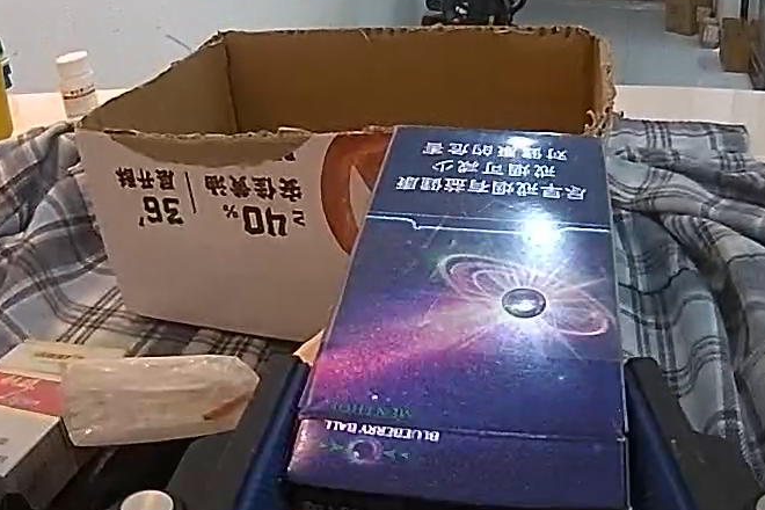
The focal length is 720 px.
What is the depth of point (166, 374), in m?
0.173
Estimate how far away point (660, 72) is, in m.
2.791
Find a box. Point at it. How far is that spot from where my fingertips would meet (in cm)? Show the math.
Where the fingertips would meet: pixel (461, 385), depth: about 12.9 cm
Box: pixel (460, 421), depth: about 10.1 cm
Forward = object depth - fingertip depth = 10.1 - 12.9 = -2.8 cm
Right of the fingertips: about 0.0 cm
Down from the fingertips: about -0.2 cm
Straight-line distance = sqrt(forward^2 + right^2 + down^2) = sqrt((-2.8)^2 + 0.0^2 + (-0.2)^2) = 2.8 cm
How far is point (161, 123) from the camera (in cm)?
32.8
